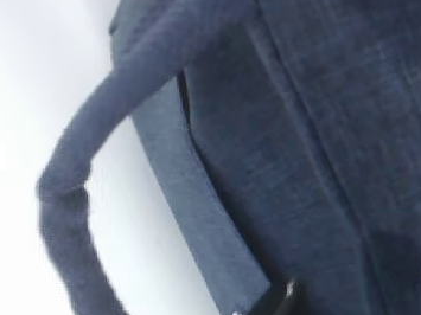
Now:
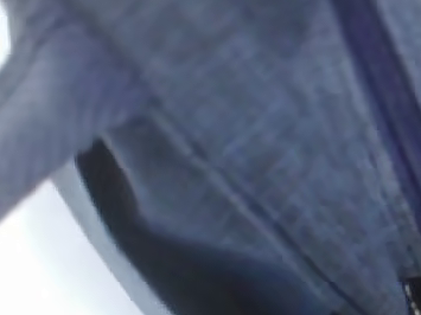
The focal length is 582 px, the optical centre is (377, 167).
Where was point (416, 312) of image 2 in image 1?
on the gripper
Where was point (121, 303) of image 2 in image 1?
[153, 203]
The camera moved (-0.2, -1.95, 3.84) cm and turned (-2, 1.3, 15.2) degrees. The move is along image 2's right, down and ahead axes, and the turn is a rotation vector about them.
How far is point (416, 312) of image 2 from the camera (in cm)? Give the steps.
In image 1: it moves with the camera, so can't triangulate
Depth by eye ≈ 10.0 cm
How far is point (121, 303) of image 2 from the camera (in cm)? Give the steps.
In image 1: (153, 203)
Lens distortion: small
Without the rotation = (153, 203) rotated by (2, -1.3, -15.2) degrees = (153, 243)
Shift in y = 243 − 303 = -60 px
Pixels from centre = 243 − 167 = 76 px
Depth = (focal length × move down − pixels from centre × move ahead) ÷ shift = (582 × (-1.95) − 76 × 3.84) ÷ (-60) = (-1134.9 − 291.84) ÷ (-60) = -1426.74 ÷ (-60) = 23.8 cm
